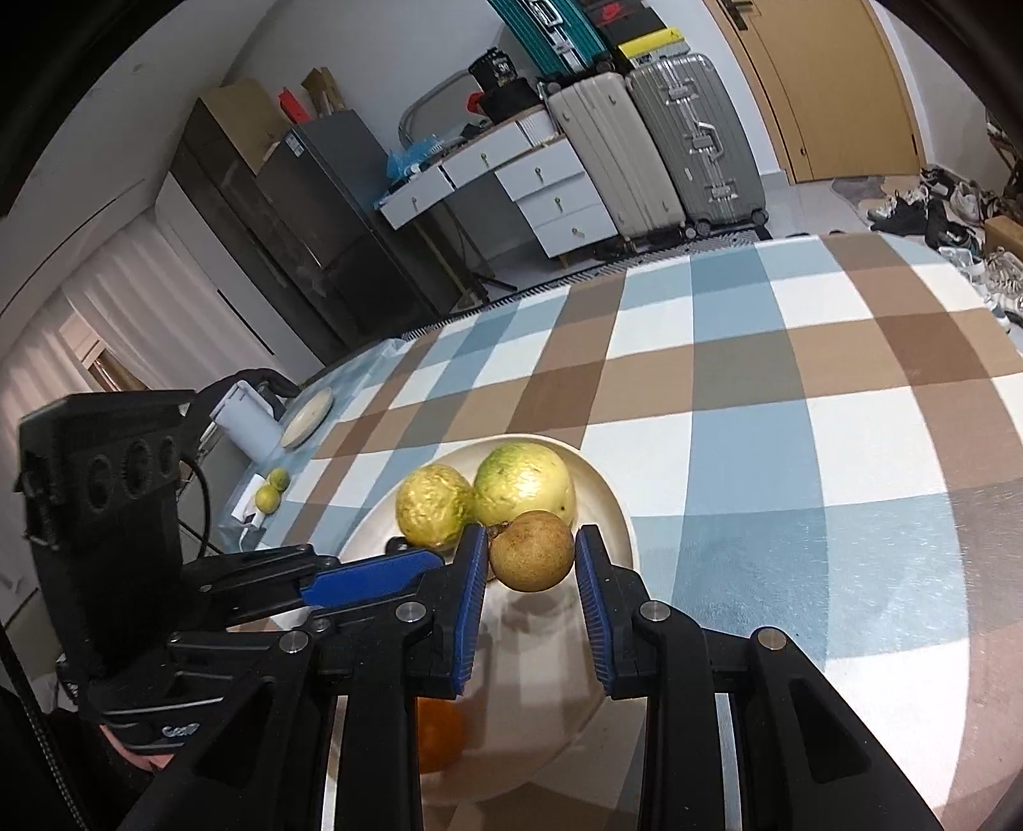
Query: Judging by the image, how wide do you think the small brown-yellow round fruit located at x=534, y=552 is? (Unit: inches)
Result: 1
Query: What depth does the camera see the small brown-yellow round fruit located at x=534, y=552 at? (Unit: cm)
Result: 12
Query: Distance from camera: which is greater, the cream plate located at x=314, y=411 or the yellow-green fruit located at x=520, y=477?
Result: cream plate
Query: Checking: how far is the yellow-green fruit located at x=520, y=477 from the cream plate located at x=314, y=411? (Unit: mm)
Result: 917
